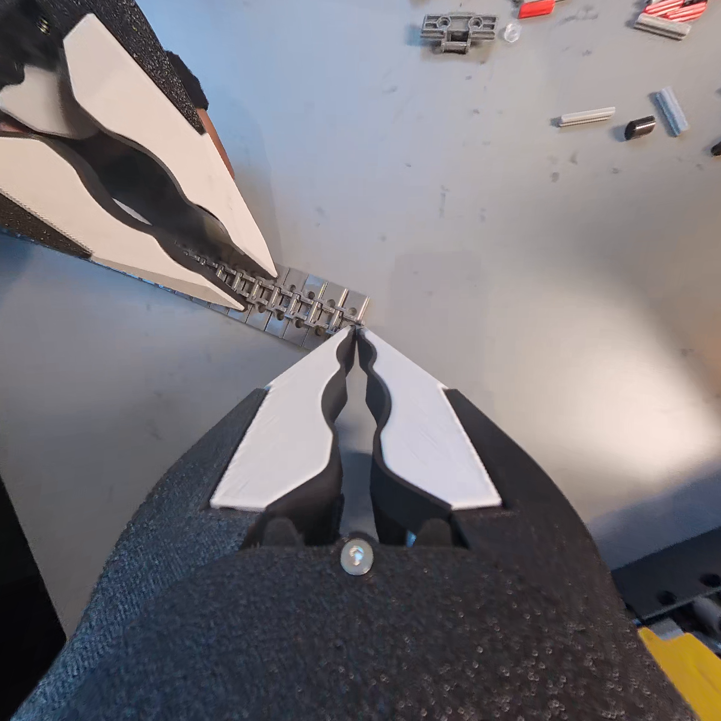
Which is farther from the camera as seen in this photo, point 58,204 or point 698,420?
point 698,420

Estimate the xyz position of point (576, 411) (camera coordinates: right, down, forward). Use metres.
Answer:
(0.102, 0.024, 0.143)

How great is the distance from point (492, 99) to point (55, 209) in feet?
0.677

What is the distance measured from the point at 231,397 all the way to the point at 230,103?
0.176m

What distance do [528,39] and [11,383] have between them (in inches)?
14.17

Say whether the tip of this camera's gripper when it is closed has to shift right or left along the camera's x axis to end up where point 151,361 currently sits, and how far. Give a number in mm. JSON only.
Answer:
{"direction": "left", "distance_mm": 123}

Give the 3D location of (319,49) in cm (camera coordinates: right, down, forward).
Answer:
(-2.4, -18.1, 17.6)

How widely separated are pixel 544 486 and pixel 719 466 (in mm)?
135

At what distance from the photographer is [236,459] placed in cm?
7.3

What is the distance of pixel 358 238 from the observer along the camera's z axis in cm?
16.5

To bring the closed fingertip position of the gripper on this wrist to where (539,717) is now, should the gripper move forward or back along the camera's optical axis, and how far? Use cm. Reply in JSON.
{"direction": "back", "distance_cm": 11.6}

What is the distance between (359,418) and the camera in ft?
0.519

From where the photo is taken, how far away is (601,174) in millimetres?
148

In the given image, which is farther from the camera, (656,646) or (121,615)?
(656,646)

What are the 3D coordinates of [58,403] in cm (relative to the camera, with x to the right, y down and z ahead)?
(-18.5, 2.6, 18.5)

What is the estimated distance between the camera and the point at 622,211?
0.146 m

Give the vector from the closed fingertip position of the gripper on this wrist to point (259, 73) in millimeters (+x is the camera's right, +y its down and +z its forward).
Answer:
(-60, -157, 28)

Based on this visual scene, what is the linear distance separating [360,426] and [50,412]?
192 millimetres

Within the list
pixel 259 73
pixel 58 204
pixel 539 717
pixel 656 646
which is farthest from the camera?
pixel 259 73

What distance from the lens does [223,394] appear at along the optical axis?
170 mm

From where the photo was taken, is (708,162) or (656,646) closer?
(656,646)

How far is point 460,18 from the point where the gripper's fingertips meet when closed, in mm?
172

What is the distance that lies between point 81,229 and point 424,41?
0.646 feet

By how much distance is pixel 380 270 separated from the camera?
16.2cm

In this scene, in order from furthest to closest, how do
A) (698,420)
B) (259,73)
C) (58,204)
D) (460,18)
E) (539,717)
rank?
(259,73), (460,18), (698,420), (58,204), (539,717)

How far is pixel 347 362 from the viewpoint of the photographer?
0.123 metres

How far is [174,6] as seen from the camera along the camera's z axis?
19.3cm
